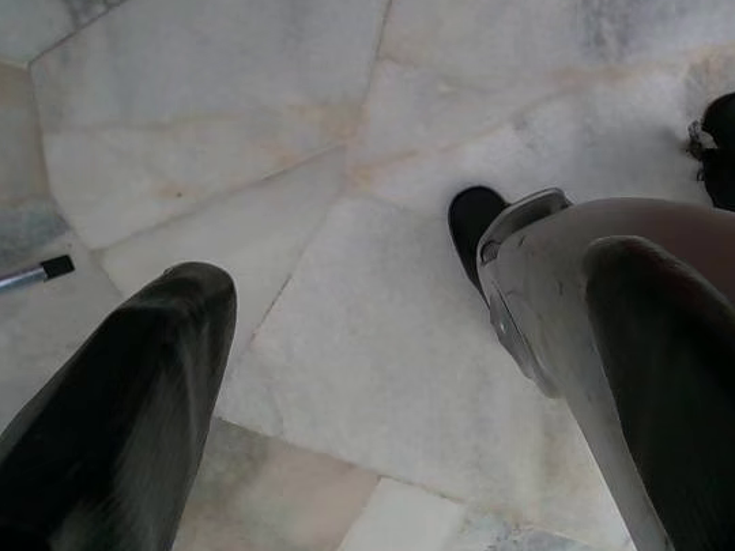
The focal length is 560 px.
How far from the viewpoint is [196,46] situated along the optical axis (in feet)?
1.950

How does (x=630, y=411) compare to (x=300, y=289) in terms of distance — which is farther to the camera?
(x=300, y=289)

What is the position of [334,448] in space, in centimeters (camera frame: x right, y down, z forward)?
(-3.9, 20.4, 65.7)

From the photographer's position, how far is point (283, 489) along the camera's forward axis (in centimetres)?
67.6

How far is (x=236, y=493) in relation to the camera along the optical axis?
2.253ft

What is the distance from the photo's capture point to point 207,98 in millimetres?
603

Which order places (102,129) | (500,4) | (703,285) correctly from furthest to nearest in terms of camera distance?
(102,129), (500,4), (703,285)

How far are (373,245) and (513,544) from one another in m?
0.390

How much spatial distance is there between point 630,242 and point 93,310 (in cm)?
68.5

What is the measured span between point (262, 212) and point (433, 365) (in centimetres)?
25.8

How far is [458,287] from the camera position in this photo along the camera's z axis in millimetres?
607

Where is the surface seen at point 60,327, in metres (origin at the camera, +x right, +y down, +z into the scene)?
(-0.373, 0.063, 0.678)

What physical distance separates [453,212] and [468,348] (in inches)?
6.01

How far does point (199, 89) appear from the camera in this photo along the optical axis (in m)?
0.603

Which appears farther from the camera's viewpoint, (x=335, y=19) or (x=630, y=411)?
(x=335, y=19)

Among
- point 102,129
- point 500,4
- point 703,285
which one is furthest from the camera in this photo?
point 102,129

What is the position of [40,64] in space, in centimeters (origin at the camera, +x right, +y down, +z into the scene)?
(-37.1, -23.9, 62.0)

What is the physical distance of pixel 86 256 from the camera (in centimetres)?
65.6

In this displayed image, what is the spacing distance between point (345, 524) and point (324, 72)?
526mm

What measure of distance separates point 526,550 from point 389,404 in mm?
238

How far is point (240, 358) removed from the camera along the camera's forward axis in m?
0.653

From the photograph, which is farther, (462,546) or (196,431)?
(462,546)

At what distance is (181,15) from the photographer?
0.590m
